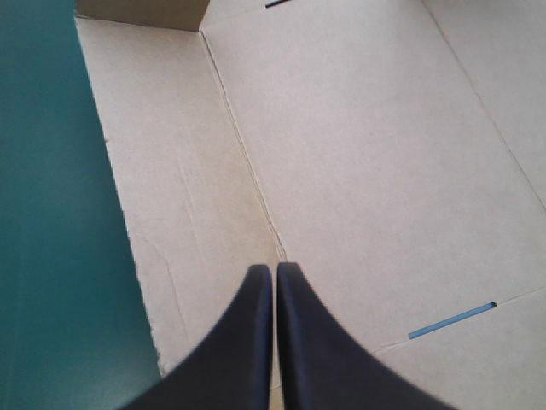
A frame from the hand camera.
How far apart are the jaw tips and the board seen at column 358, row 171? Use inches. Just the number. 8.0
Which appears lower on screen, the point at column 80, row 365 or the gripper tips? the point at column 80, row 365
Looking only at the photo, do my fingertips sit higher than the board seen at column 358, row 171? no
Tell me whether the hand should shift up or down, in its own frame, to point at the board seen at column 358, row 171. down
